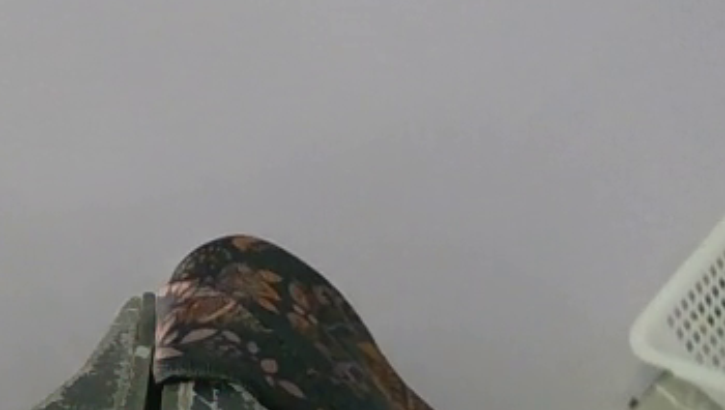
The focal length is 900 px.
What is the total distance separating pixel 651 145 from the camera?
0.855 m

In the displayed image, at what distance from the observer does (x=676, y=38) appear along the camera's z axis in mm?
854

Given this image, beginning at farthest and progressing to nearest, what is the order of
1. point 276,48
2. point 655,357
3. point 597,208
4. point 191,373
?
point 597,208 → point 655,357 → point 276,48 → point 191,373

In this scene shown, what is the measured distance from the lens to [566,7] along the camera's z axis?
78.6cm

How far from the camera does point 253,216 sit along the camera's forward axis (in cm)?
66.4

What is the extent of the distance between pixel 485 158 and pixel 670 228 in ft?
0.731

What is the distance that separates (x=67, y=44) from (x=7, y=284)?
16.7cm

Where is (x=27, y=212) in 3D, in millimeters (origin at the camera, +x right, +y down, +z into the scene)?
(-225, 5, 576)

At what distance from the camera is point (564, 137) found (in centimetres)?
80.4

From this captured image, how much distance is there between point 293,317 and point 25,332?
51.1 centimetres

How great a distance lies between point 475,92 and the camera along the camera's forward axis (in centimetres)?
75.0

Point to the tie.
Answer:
[297, 346]

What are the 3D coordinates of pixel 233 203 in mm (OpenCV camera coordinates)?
(-97, -1, 653)

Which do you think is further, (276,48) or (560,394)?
(560,394)

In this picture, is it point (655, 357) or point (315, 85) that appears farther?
point (655, 357)

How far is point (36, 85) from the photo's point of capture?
1.863 ft

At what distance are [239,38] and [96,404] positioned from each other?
1.863 ft

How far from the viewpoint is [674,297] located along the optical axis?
32.18 inches
